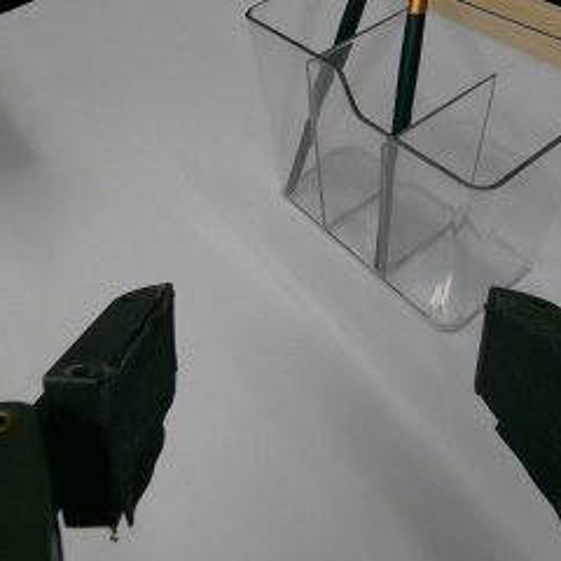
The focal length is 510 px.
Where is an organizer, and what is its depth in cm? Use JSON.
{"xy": [433, 197], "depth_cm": 17.2}
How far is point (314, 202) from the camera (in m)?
0.257
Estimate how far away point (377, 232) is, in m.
0.218
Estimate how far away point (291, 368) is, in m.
0.222
